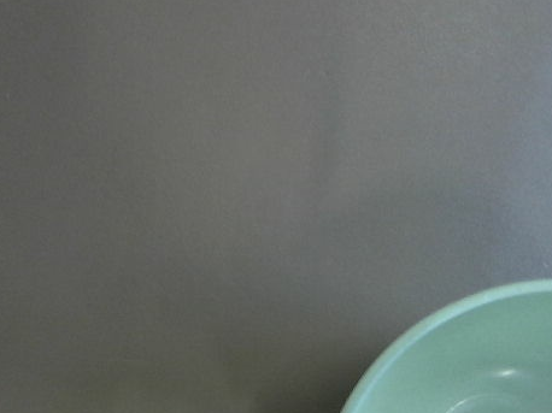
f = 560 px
Is the separation between point column 68, row 175 and the camera under 10 centimeters? (Y/N) -> N
Can you estimate how far point column 534, row 37 is from point column 68, row 175? -> Best guess: 17.6 centimeters.
More than 10 centimeters between the camera and point column 270, row 176? (Y/N) -> Y
How far off is point column 534, row 37 from whoever took this picture? -> Point column 534, row 37 sits about 21.3 centimeters away.
